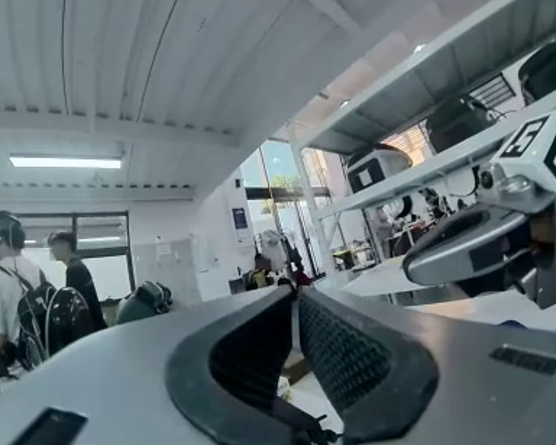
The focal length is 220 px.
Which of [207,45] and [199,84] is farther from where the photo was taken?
[199,84]

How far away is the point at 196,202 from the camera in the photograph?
432.5 cm

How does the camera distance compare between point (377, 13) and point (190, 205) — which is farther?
point (190, 205)

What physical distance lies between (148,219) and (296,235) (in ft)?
12.089

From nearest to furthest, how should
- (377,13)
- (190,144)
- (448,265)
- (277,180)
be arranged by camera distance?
(448,265) < (377,13) < (190,144) < (277,180)

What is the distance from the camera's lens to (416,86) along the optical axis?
2.809 feet

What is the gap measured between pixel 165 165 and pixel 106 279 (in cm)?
221.9

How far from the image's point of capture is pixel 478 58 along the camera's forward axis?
2.173 feet

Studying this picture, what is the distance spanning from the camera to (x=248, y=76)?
179.6 centimetres

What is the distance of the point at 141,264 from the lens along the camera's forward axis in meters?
3.131

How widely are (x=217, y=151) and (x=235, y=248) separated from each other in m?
2.186

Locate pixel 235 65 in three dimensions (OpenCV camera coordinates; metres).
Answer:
(-0.406, -1.389, 1.642)

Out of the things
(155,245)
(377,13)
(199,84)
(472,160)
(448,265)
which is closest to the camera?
(448,265)

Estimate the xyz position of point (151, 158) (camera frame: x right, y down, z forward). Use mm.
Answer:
(-1858, -870, 2863)

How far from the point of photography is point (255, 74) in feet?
5.908

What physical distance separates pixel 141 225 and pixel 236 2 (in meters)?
3.723

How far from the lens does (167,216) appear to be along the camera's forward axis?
3927mm

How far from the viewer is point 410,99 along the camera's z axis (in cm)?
97.8

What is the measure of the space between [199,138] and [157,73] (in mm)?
965

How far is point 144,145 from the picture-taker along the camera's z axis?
2.494 m

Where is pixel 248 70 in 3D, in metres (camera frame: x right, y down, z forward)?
(-0.297, -1.404, 1.728)

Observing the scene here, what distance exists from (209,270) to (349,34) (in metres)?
3.790

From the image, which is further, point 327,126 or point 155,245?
point 155,245
